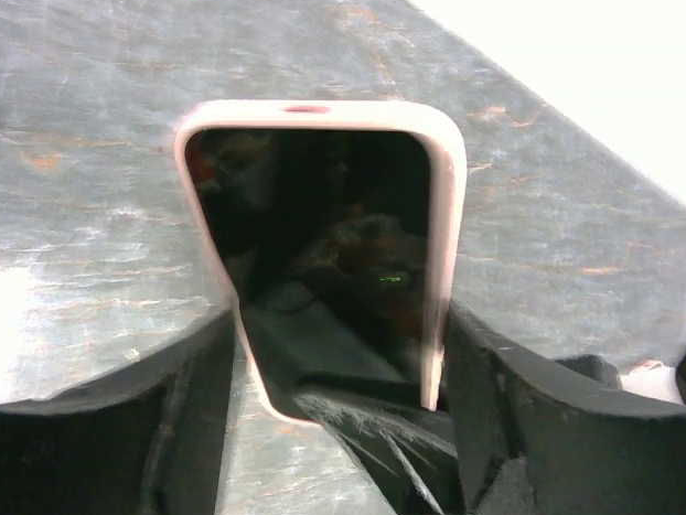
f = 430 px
farther one between pixel (245,485) and pixel (432,36)	pixel (432,36)
pixel (158,417) camera distance	7.7 cm
nearer item, pixel (410,168) vs pixel (120,331)	pixel (410,168)
